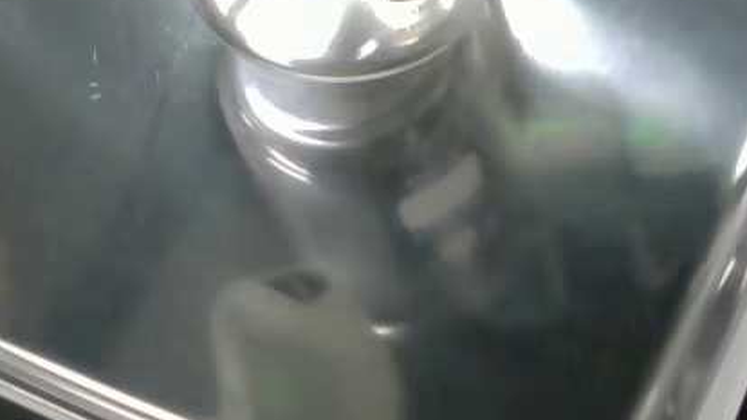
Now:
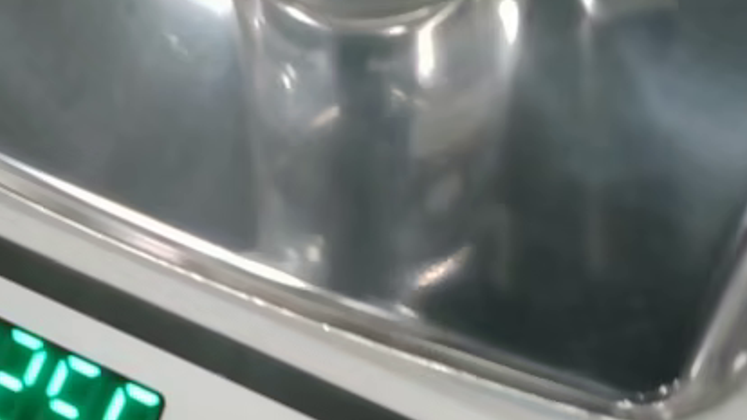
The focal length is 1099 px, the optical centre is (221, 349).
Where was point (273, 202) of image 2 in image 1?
[196, 348]
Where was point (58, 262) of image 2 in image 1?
[2, 394]
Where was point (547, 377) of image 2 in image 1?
out of view
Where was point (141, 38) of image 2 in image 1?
[74, 182]
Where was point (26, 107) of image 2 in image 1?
out of view
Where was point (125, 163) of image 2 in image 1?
[56, 309]
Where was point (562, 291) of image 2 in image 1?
out of view
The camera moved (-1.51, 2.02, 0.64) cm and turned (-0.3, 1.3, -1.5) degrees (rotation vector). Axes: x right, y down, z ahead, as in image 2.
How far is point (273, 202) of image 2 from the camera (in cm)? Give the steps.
Same point in image 1: (196, 348)
Lens distortion: small
Without the rotation = (196, 348) rotated by (0.3, -1.3, 1.5) degrees = (171, 341)
Parallax in y = 341 − 202 = 139 px
Pixels from centre = 341 − 349 = -8 px
Depth = (focal length × move down − pixels from centre × move ahead) ÷ parallax = (1099 × 2.02 − (-8) × 0.64) ÷ 139 = (2219.98 − (-5.12)) ÷ 139 = 2225.1 ÷ 139 = 16.0 cm
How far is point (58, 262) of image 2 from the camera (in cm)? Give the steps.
Same point in image 1: (2, 394)
Lens distortion: small
Without the rotation = (2, 394) rotated by (0.3, -1.3, 1.5) degrees = (-25, 382)
Parallax in y = 382 − 262 = 120 px
Pixels from centre = 382 − 349 = 33 px
Depth = (focal length × move down − pixels from centre × move ahead) ÷ parallax = (1099 × 2.02 − 33 × 0.64) ÷ 120 = (2219.98 − 21.12) ÷ 120 = 2198.86 ÷ 120 = 18.3 cm
